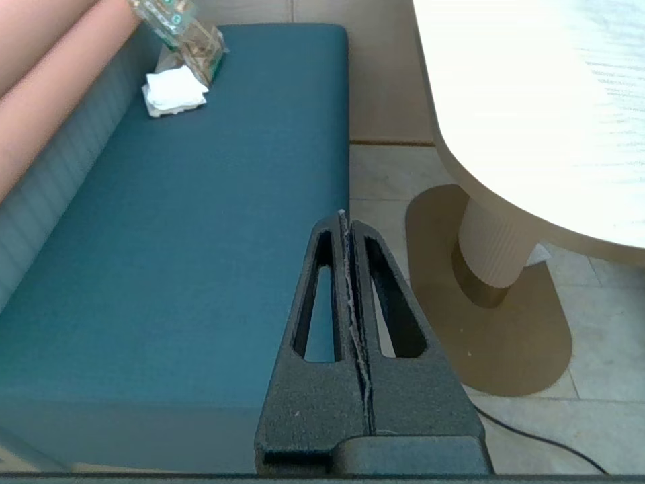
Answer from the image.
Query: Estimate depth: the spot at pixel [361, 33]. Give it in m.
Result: 1.440
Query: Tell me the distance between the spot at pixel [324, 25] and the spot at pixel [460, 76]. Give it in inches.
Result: 38.6
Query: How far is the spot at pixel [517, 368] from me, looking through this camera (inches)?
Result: 41.1
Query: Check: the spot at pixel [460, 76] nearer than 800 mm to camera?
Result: Yes
